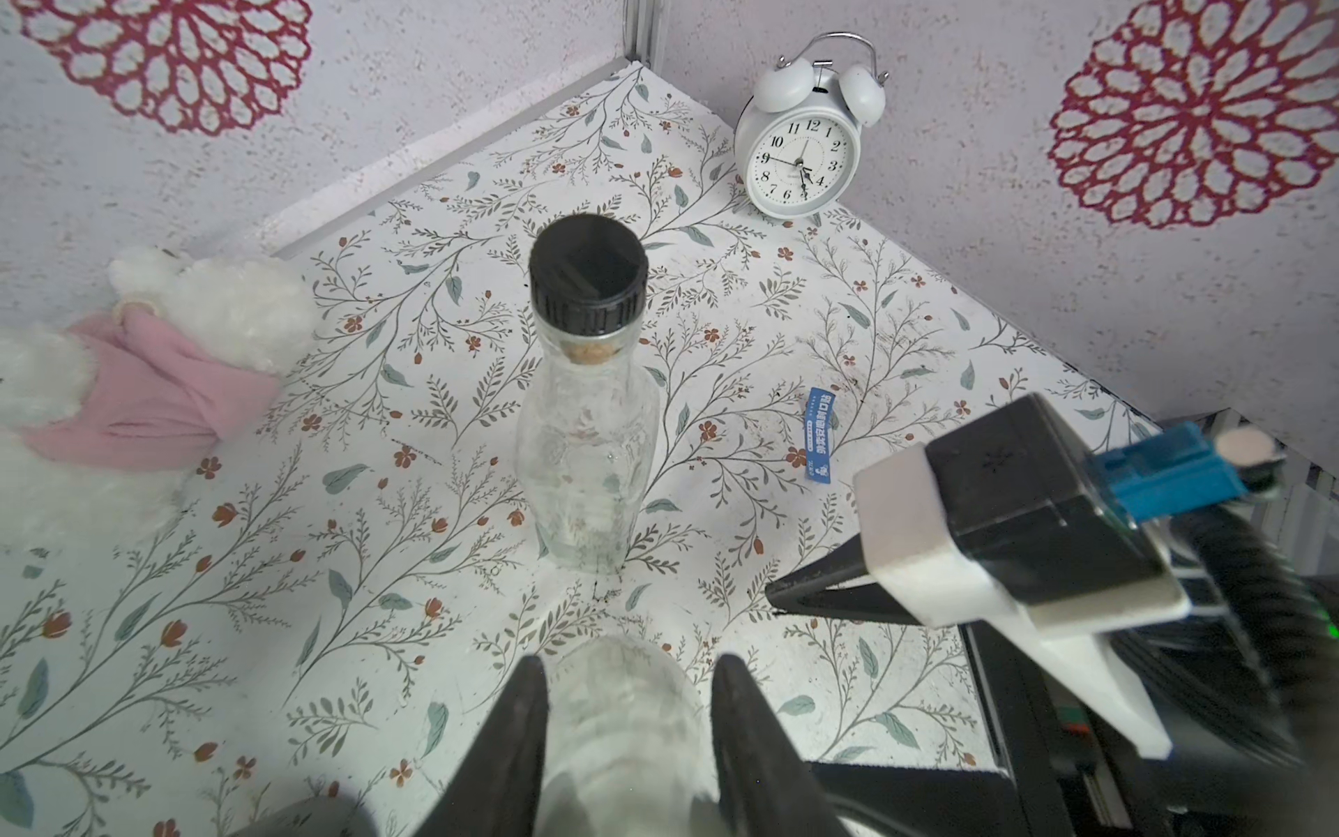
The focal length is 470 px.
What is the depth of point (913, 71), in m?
0.45
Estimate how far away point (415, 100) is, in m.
0.47
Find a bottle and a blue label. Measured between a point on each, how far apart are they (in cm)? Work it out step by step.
Bottle: at (588, 248), depth ~ 11.2 cm
Blue label: at (820, 399), depth ~ 39.1 cm
Difference across the image ~ 16.7 cm
Depth difference = 39.1 - 11.2 = 27.9 cm
Distance = sqrt(difference across the image**2 + depth difference**2) = sqrt(16.7**2 + 27.9**2) = 32.5 cm
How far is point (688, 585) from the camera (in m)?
0.33
